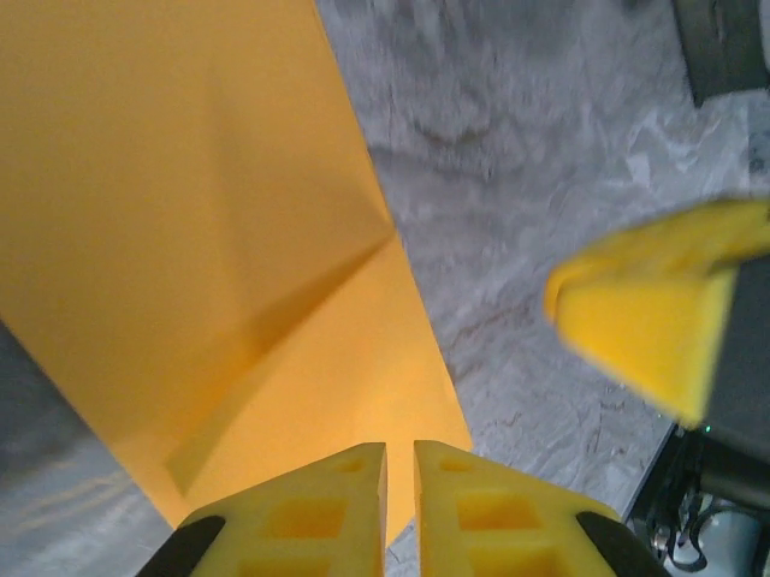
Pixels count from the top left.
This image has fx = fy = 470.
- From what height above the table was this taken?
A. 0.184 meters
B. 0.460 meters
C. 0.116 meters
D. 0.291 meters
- C
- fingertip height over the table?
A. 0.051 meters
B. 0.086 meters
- A
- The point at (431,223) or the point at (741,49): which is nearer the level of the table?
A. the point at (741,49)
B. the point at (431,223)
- B
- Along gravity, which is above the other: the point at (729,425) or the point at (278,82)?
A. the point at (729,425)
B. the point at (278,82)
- A
